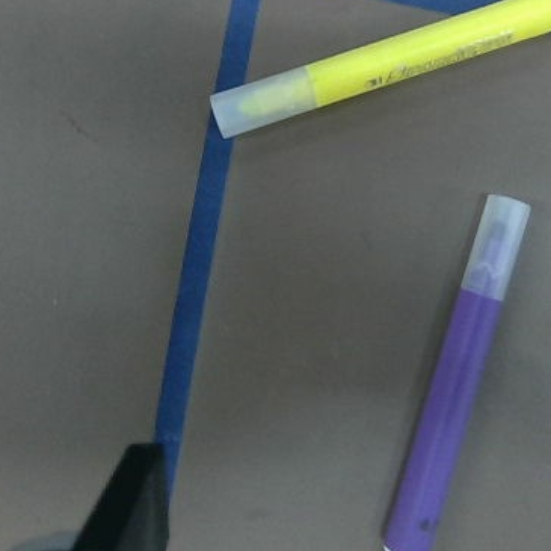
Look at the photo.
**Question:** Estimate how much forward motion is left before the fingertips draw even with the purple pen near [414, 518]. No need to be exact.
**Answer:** 75 mm

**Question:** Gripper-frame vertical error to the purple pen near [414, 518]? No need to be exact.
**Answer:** down by 59 mm

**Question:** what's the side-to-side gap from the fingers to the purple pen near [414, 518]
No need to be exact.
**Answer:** right by 20 mm

